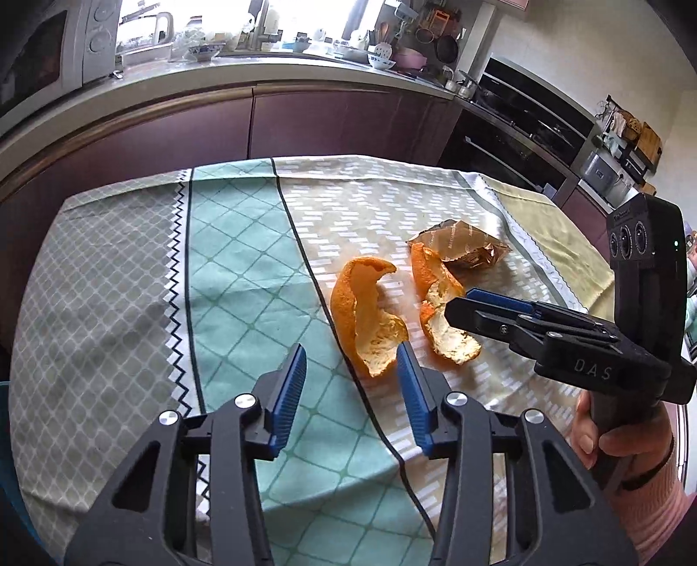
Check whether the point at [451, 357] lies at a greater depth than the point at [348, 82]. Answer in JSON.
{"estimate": false}

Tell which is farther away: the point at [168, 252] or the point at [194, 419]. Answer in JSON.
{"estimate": "point at [168, 252]"}

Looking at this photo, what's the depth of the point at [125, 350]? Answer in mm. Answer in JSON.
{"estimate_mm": 108}

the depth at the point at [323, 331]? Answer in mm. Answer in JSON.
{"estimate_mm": 157}

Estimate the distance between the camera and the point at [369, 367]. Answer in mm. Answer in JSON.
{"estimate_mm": 135}

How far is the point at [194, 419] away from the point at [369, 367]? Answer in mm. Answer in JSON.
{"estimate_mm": 90}

